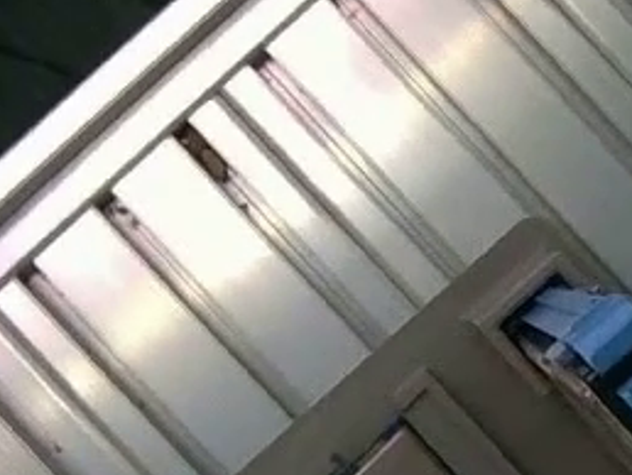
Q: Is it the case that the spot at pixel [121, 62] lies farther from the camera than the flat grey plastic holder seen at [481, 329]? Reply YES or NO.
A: YES.
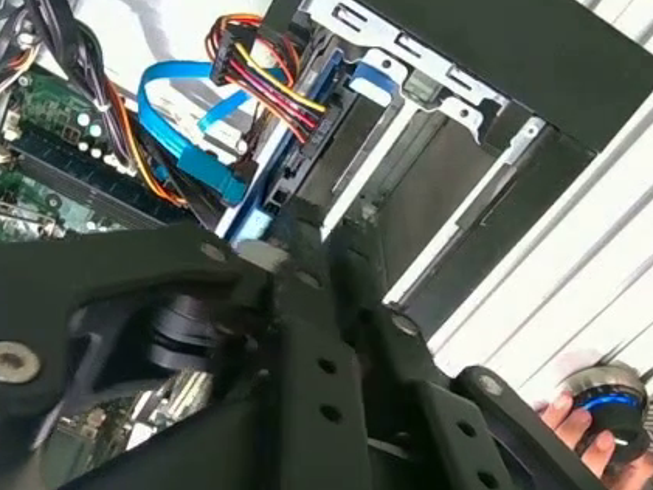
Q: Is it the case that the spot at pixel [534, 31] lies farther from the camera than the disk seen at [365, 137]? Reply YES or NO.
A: NO.
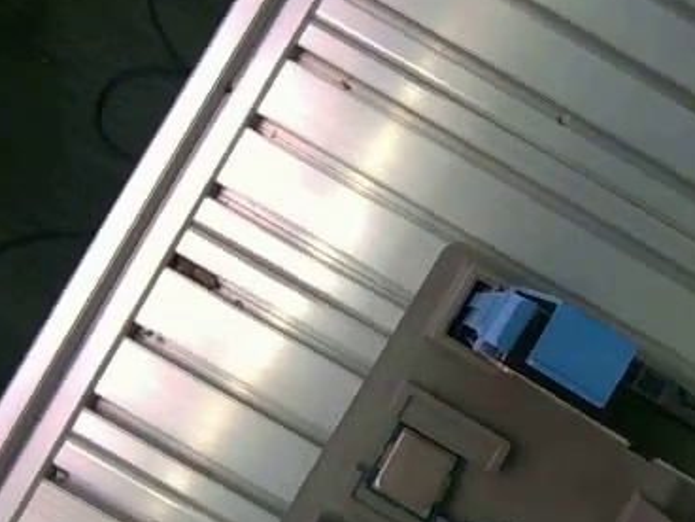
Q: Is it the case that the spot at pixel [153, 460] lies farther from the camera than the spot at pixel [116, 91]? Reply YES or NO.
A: NO.
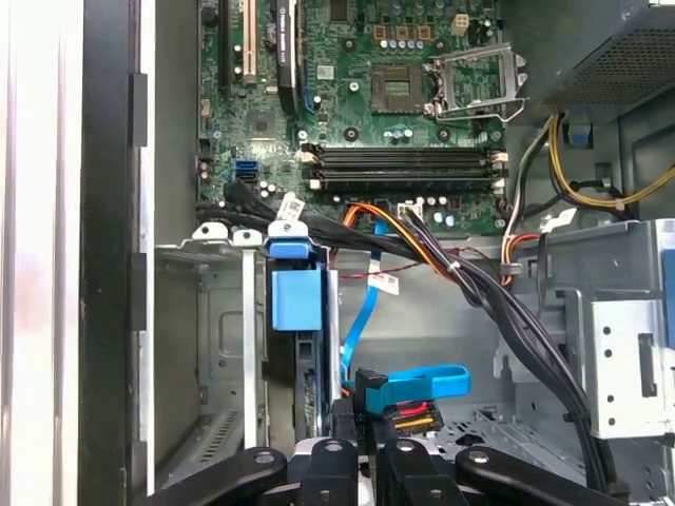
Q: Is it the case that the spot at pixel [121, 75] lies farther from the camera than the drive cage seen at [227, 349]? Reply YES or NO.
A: NO.
